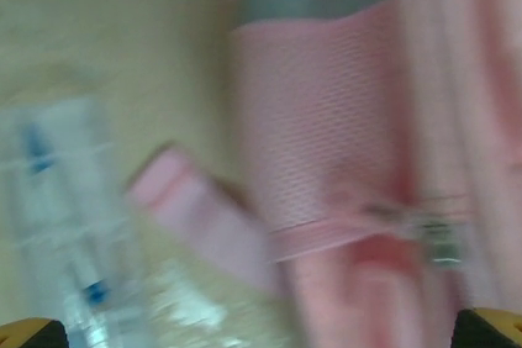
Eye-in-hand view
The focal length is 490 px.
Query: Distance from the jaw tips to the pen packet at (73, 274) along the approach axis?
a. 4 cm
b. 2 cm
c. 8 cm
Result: c.
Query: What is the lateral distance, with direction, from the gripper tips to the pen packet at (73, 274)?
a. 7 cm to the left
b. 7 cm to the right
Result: a.
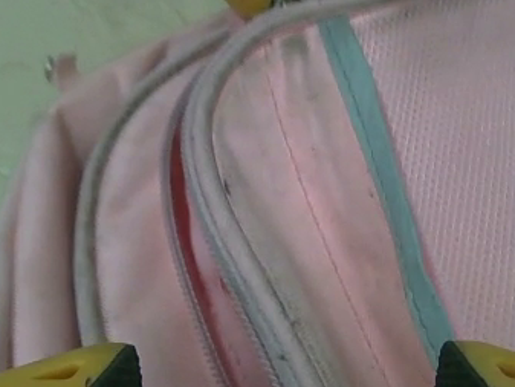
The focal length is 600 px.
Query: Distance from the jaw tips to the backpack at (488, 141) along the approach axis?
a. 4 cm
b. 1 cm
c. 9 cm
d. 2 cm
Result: c.
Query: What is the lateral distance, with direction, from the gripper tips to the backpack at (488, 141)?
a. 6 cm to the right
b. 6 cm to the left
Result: a.
